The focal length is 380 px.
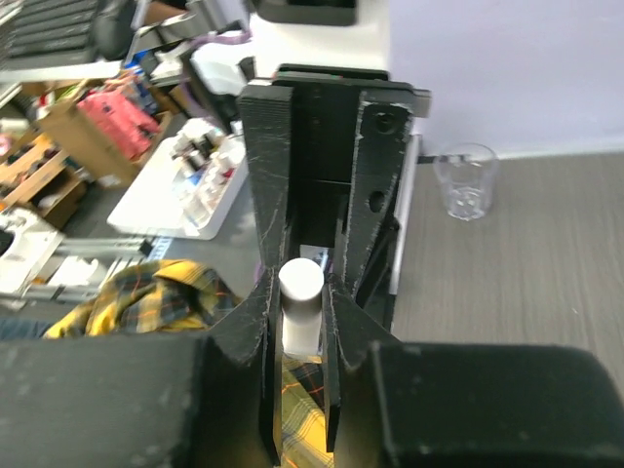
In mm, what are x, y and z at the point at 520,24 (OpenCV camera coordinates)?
(288, -290, 525)

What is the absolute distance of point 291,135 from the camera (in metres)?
0.158

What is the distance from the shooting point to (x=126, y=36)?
0.504 metres

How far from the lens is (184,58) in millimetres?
458

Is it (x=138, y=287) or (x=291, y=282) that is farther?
(x=138, y=287)

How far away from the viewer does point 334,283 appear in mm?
126

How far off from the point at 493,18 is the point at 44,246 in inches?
37.27

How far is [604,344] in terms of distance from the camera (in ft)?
1.386

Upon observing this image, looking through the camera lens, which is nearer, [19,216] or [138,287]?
[138,287]

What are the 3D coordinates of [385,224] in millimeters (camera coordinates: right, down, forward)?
(36, -4, 190)

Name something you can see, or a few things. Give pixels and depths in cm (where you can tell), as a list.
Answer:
- white cap [300,283]: 12.7 cm
- clear cup [466,181]

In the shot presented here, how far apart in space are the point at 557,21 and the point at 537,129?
176 mm

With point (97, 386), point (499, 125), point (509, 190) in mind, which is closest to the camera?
point (97, 386)

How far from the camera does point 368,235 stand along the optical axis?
0.161m

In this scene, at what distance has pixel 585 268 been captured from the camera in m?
0.478

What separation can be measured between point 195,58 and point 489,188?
0.435 metres

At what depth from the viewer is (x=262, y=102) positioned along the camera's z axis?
0.150m

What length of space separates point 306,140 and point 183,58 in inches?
14.42
